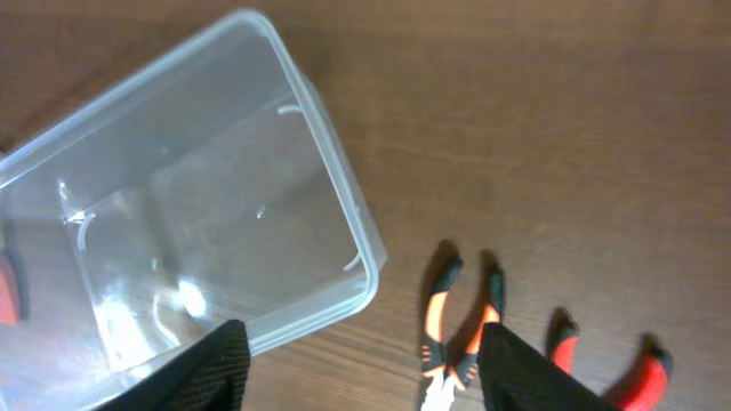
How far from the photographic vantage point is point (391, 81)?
0.970 ft

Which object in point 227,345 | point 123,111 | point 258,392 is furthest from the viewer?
point 258,392

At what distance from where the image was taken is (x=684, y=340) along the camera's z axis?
0.809ft

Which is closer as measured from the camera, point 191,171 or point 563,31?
point 563,31

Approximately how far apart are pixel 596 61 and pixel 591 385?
23.0cm

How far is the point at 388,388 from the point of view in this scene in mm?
293

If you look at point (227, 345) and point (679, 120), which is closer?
point (227, 345)

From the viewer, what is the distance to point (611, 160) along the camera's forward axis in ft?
0.848

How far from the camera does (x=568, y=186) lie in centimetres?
26.5

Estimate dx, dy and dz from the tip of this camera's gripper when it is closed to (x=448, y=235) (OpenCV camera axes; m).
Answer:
(0.066, -0.011, 0.189)

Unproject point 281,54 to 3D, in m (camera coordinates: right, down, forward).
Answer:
(-0.046, -0.086, 0.212)

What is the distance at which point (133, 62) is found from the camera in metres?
0.355

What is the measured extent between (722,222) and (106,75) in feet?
1.715

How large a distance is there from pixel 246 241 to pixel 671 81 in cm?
34.1

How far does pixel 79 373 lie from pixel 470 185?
41.6 centimetres

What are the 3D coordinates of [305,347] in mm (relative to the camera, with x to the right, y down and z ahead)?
(-47, 120, 309)

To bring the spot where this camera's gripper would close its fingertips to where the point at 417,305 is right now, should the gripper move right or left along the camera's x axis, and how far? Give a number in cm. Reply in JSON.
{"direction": "right", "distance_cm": 4.3}

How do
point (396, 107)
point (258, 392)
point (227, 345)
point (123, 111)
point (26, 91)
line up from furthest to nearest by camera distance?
point (26, 91), point (258, 392), point (396, 107), point (123, 111), point (227, 345)

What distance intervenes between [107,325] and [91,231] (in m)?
0.094

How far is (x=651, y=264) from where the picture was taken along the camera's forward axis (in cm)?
25.2

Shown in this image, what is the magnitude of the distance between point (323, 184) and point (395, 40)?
129mm

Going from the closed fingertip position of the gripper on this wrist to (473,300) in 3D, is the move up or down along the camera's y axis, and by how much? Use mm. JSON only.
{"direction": "down", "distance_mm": 38}

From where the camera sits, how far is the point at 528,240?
10.65 inches

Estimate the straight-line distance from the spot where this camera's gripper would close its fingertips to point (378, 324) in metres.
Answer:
0.210

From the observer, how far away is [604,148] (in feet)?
0.851

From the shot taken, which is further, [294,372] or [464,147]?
[294,372]

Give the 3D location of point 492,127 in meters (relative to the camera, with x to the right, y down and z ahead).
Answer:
(0.098, -0.058, 0.277)
